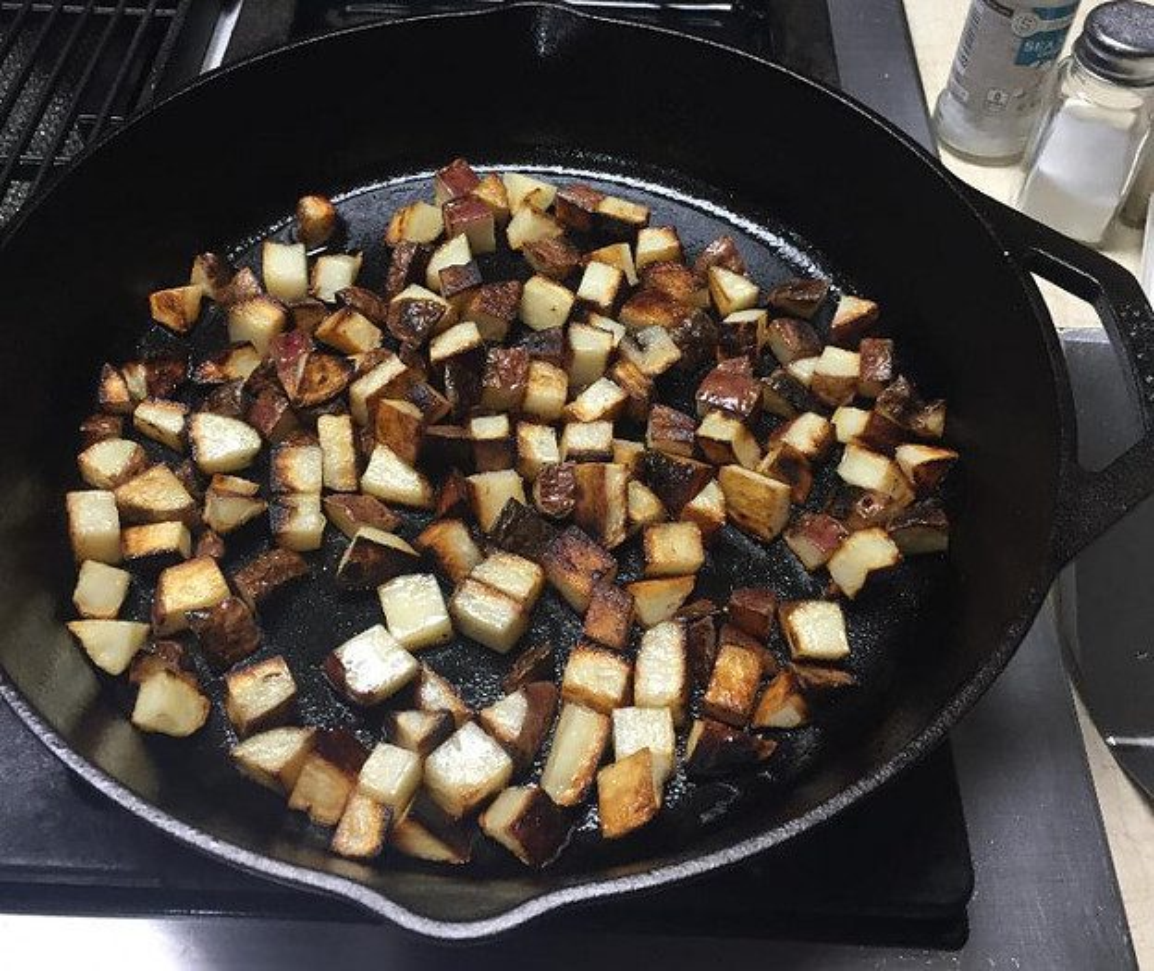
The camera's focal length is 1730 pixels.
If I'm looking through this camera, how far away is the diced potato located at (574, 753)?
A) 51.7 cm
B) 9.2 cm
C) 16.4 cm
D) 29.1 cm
A)
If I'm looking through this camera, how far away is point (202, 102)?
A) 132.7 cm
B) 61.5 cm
B)
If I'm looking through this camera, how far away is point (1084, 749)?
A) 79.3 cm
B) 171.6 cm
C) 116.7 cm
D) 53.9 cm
D)
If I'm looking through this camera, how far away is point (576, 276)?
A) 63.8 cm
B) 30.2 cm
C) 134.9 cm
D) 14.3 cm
A)
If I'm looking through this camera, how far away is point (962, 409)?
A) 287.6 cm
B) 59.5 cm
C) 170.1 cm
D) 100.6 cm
B)
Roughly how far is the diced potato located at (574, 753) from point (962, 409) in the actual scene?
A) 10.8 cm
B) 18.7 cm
B)
